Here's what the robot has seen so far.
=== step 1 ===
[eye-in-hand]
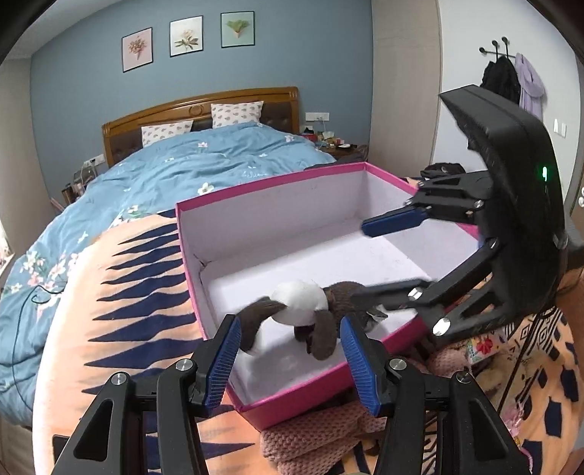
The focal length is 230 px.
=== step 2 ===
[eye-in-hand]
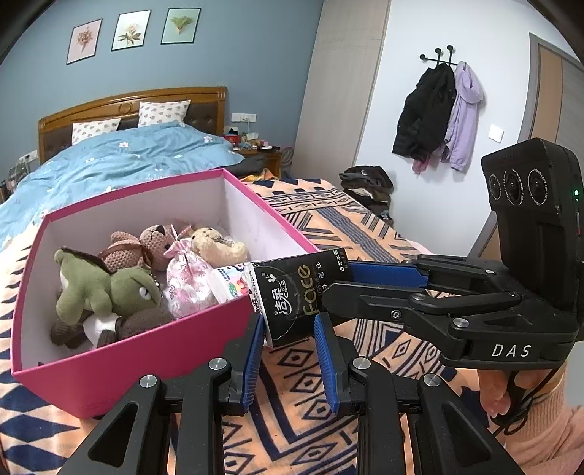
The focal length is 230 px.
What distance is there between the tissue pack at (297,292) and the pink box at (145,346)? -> Approximately 0.11 m.
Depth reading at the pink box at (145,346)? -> Approximately 0.12 m.
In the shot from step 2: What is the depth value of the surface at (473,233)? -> Approximately 1.15 m.
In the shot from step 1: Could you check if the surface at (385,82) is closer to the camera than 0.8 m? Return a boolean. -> False
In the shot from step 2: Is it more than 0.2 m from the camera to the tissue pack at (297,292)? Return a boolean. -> False
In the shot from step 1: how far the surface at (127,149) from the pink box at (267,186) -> Approximately 2.02 m.
